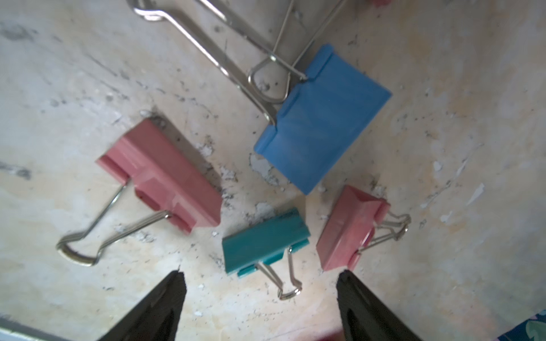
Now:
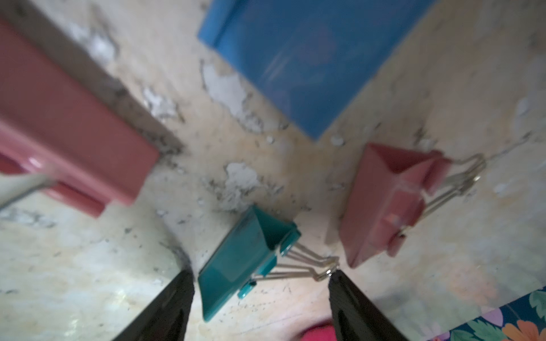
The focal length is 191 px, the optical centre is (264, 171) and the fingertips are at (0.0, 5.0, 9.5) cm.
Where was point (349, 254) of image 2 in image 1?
[322, 263]
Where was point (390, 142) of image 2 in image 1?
[357, 186]
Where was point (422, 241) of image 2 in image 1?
[396, 261]
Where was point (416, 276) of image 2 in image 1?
[399, 294]
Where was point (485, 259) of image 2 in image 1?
[458, 279]
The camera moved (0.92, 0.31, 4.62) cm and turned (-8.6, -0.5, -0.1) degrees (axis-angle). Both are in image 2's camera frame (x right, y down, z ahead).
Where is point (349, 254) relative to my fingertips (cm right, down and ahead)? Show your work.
Match in image 1: (322, 263)
Lens distortion: small, but non-square pixels can throw off triangulation
Estimated depth ≈ 9.3 cm
Right of the camera ≈ 4.2 cm
Down from the camera ≈ 3.8 cm
From the fingertips = (right, down, depth) − fingertips = (4.2, 3.8, 9.3) − (0.0, 5.0, 9.5) = (4.2, -1.2, -0.2) cm
Between the fingers? maybe
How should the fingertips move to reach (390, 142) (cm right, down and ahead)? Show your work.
Match in image 1: (357, 186)
Lens distortion: small
Corrected for the turn = (357, 186) rotated by (8.6, 0.5, 0.1) degrees = (359, 157)
Disparity in x = 359 − 390 = -31 px
Pixels from centre = 359 − 264 = 95 px
Depth = (focal length × move right − pixels from centre × move ahead) ÷ disparity = (191 × 0.92 − 95 × 4.62) ÷ (-31) = (175.72 − 438.9) ÷ (-31) = -263.18 ÷ (-31) = 8.5 cm
Right of the camera = (x − centre x) × depth ÷ focal length = (390 − 264) × 8.5 ÷ 191 = 5.6 cm
Down from the camera = (y − centre y) × depth ÷ focal length = (142 − 171) × 8.5 ÷ 191 = -1.3 cm
From the fingertips = (right, down, depth) − fingertips = (5.6, -1.3, 8.5) − (0.0, 5.0, 9.5) = (5.6, -6.3, -1.0) cm
Between the fingers? no
